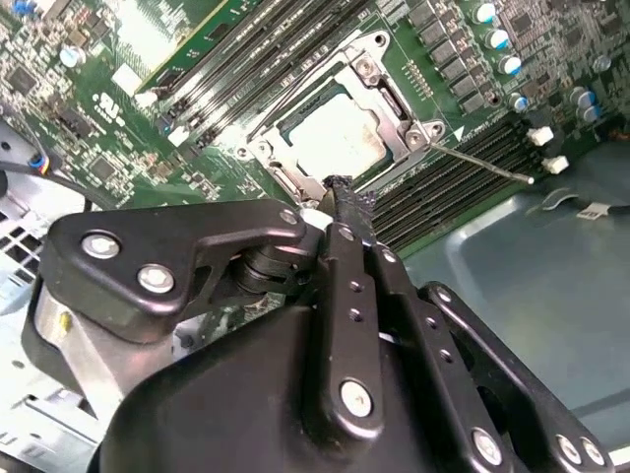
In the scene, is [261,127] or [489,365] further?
[261,127]

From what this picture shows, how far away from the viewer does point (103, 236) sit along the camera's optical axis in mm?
73

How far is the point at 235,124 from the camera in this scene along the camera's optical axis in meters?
0.214

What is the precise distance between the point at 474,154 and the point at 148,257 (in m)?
0.195

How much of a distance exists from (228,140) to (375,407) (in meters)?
0.186

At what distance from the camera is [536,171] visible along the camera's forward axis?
0.220 meters

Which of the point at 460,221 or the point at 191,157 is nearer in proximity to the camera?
the point at 191,157

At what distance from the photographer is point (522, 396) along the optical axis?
3.51 inches

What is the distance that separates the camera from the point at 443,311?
0.358 ft

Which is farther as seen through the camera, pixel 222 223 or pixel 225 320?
pixel 225 320

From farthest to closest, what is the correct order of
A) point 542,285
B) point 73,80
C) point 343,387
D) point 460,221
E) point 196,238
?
point 460,221 > point 73,80 > point 542,285 > point 196,238 > point 343,387

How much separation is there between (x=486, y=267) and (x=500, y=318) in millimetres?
37

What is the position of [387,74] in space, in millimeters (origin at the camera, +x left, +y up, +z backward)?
(-37, 80, -195)

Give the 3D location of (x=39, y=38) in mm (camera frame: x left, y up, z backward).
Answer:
(139, 100, -197)

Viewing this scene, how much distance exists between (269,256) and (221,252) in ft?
0.056

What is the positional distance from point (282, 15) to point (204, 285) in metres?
0.148

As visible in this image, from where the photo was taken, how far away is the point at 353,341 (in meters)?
0.074

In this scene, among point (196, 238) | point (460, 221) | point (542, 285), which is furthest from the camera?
point (460, 221)

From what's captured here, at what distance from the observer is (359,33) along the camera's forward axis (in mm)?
189

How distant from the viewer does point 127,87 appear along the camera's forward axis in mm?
207

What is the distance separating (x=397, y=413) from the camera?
0.072 m

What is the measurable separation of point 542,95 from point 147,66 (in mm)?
207

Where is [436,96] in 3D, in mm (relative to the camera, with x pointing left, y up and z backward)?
(-65, 73, -204)
